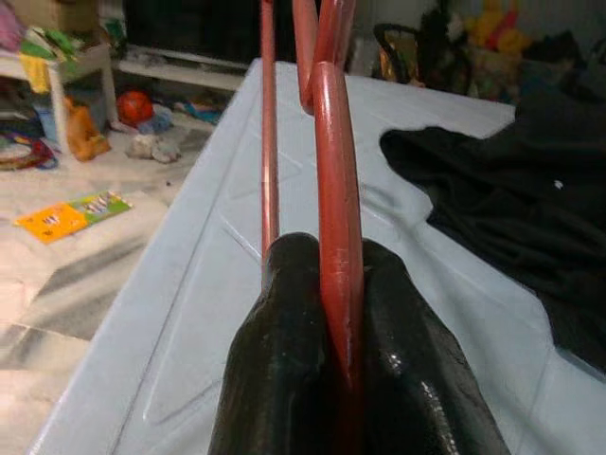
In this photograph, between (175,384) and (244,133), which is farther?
(244,133)

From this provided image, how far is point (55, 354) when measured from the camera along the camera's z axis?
0.910 m

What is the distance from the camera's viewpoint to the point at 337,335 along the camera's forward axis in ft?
0.209

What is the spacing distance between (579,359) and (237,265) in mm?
198

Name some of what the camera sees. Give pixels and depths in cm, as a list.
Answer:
- red bar (332, 189): 7.1 cm

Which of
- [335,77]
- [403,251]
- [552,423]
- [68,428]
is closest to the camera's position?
[335,77]

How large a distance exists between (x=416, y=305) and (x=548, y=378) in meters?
0.180

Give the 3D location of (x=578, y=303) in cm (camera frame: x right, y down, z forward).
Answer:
(15.8, 4.4, 22.6)

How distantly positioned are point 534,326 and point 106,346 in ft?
0.754

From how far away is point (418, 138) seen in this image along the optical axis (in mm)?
372

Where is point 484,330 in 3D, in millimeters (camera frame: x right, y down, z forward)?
(100, 58, 219)

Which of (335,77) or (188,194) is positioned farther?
(188,194)

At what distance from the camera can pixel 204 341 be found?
17.9 centimetres

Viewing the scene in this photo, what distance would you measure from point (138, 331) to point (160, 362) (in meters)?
0.022

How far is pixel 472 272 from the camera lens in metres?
0.263

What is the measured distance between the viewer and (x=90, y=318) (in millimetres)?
1005

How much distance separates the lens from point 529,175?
0.941 ft

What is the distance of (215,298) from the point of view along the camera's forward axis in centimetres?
20.3
